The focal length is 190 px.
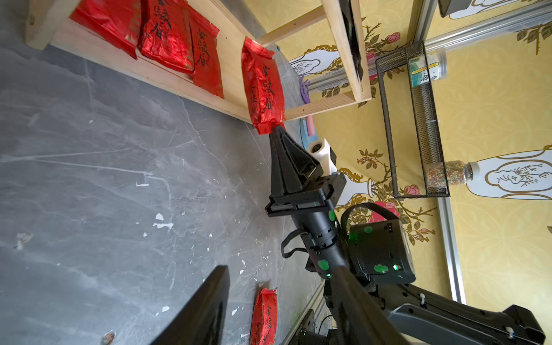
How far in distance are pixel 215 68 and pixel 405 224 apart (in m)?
0.739

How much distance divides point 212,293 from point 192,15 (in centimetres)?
30.9

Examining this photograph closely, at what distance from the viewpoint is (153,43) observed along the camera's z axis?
0.197 metres

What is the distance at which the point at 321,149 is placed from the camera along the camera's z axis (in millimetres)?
297

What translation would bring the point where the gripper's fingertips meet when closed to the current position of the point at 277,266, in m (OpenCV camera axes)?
(0.001, 0.162, 0.348)

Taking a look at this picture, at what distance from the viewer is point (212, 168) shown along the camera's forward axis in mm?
301

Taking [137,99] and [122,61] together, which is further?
[137,99]

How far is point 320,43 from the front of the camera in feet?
2.103

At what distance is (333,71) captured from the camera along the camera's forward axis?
0.794 metres

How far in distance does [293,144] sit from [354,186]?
596mm

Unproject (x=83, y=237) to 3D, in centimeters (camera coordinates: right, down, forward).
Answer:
(-16.6, 5.7, 16.5)

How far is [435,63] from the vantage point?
22.00 inches

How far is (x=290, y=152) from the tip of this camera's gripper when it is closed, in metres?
0.167

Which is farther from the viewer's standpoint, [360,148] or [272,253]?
[360,148]

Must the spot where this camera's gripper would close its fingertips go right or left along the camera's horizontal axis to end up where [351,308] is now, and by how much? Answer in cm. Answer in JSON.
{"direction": "right", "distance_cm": 2.7}

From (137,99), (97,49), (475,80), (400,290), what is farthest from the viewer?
(475,80)

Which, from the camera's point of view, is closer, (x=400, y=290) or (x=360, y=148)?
(x=400, y=290)

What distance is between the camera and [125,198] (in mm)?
195

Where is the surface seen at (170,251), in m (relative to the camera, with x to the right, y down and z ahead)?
(-0.127, 0.093, 0.229)

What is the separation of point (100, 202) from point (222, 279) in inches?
6.54

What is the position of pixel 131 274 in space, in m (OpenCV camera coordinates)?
(-0.146, 0.101, 0.193)

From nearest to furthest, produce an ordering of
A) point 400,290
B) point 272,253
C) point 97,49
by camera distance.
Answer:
point 97,49, point 400,290, point 272,253

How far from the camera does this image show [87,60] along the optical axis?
18.1cm

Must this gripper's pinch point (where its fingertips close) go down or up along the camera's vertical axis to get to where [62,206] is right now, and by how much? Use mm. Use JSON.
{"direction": "up", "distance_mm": 20}

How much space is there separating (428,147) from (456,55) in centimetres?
33.2

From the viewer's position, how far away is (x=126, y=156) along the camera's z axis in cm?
20.0

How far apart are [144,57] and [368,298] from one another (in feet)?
0.861
